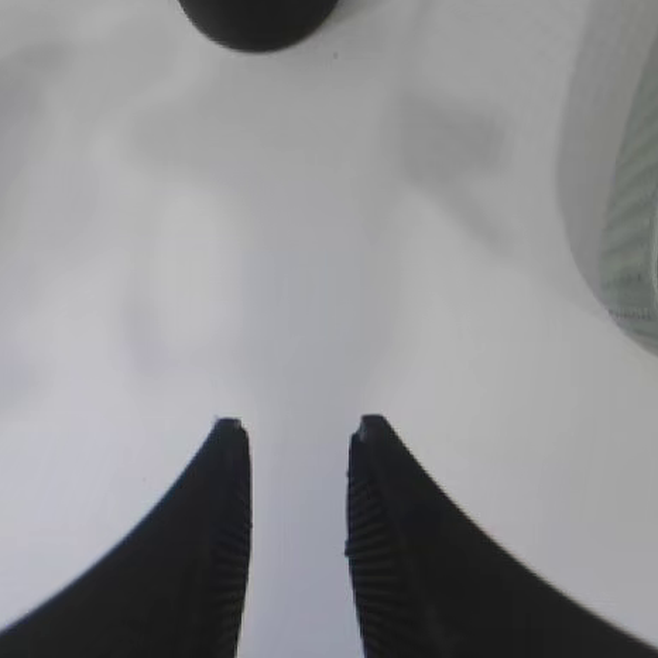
The forward offset of the basket located at (638, 220) from the gripper's fingertips along the gripper's axis is 112 mm.
Taken left-right from the claw, the basket located at (638, 220) is located 113 mm to the right.
